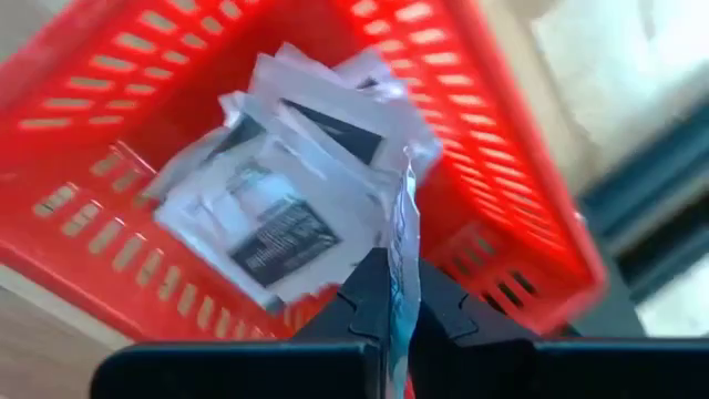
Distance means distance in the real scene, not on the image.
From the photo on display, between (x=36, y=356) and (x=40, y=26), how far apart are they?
131 millimetres

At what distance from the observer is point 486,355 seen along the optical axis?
4.5 centimetres

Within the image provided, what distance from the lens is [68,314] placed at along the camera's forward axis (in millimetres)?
145

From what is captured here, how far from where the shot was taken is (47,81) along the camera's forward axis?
7.5cm

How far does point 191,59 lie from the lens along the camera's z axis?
117 mm

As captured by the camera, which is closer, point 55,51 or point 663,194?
point 55,51

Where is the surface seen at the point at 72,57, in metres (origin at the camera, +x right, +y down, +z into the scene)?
(-0.060, -0.030, 0.074)

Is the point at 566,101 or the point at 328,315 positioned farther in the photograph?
the point at 566,101

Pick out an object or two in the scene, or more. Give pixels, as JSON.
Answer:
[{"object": "red mesh basket", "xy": [501, 166]}]

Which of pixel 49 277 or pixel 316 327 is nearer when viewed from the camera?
pixel 316 327

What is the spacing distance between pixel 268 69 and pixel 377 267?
0.253 ft

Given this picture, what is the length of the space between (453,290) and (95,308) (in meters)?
0.094

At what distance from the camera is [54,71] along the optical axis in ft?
0.242

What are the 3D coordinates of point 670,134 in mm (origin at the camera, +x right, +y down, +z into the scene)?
(162, -34, 186)

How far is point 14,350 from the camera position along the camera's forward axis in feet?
0.478

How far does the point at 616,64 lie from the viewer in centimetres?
16.5

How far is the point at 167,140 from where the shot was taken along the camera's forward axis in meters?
0.128
